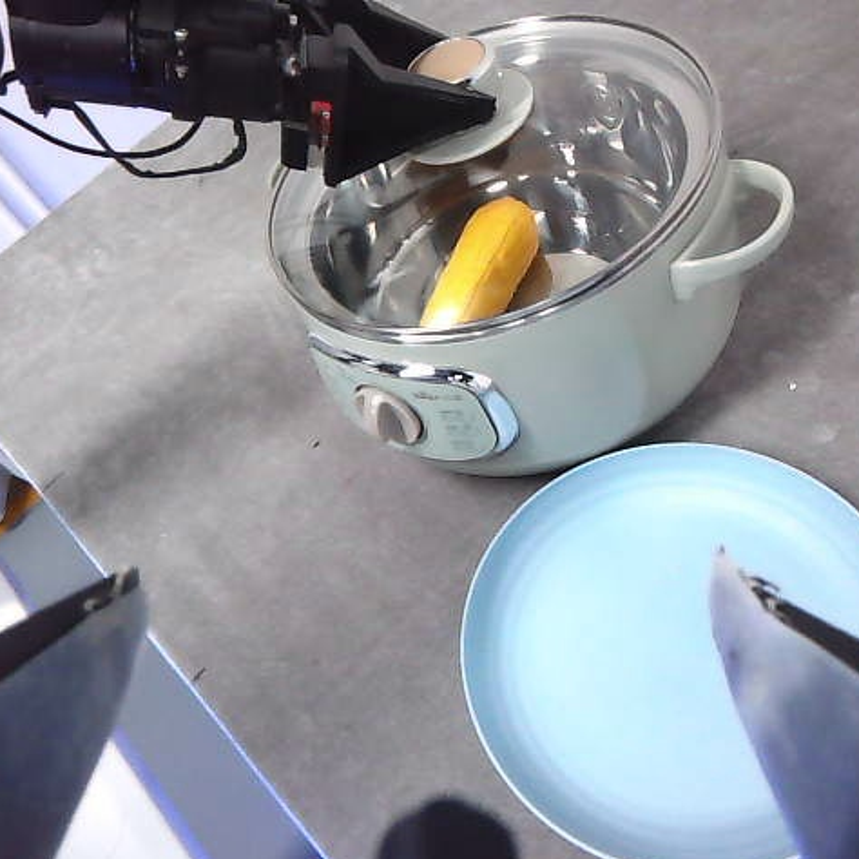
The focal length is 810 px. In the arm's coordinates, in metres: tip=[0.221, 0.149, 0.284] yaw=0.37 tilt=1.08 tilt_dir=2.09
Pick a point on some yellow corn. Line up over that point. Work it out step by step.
Yellow corn: pixel (477, 263)
Spot straight below the gripper: below the picture
Offset right in the picture ≈ -0.024 m
Offset up in the picture ≈ 0.305 m
Picture right, in the arm's axes = (cos(yaw), sin(yaw)) = (cos(0.37), sin(0.37)) = (0.932, 0.362)
Picture up, in the arm's axes = (-sin(yaw), cos(yaw)) = (-0.362, 0.932)
Move = offset right × picture right + offset up × picture up = -0.024 × (0.932, 0.362) + 0.305 × (-0.362, 0.932) = (-0.133, 0.276) m
Target = tip + move = (0.221, 0.149) + (-0.133, 0.276) = (0.088, 0.425) m
Distance to move = √((-0.133)² + 0.276²) = 0.306 m
Lined up before the move (within 0.02 m)? 0.306 ≥ 0.02, so no
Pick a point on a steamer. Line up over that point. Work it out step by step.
Steamer: pixel (604, 363)
Spot straight below the gripper: below the picture
Offset right in the picture ≈ 0.036 m
Offset up in the picture ≈ 0.206 m
Picture right, in the arm's axes = (cos(yaw), sin(yaw)) = (cos(0.37), sin(0.37)) = (0.932, 0.362)
Picture up, in the arm's axes = (-sin(yaw), cos(yaw)) = (-0.362, 0.932)
Move = offset right × picture right + offset up × picture up = 0.036 × (0.932, 0.362) + 0.206 × (-0.362, 0.932) = (-0.041, 0.205) m
Target = tip + move = (0.221, 0.149) + (-0.041, 0.205) = (0.180, 0.354) m
Distance to move = √((-0.041)² + 0.205²) = 0.209 m
Lined up before the move (within 0.02 m)? 0.209 ≥ 0.02, so no
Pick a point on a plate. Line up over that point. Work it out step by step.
Plate: pixel (693, 635)
Spot straight below the gripper: below the picture
Offset right in the picture ≈ 0.056 m
Offset up in the picture ≈ 0.108 m
Picture right, in the arm's axes = (cos(yaw), sin(yaw)) = (cos(0.37), sin(0.37)) = (0.932, 0.362)
Picture up, in the arm's axes = (-sin(yaw), cos(yaw)) = (-0.362, 0.932)
Move = offset right × picture right + offset up × picture up = 0.056 × (0.932, 0.362) + 0.108 × (-0.362, 0.932) = (0.013, 0.121) m
Target = tip + move = (0.221, 0.149) + (0.013, 0.121) = (0.234, 0.270) m
Distance to move = √(0.013² + 0.121²) = 0.122 m
Lined up before the move (within 0.02 m)? 0.122 ≥ 0.02, so no
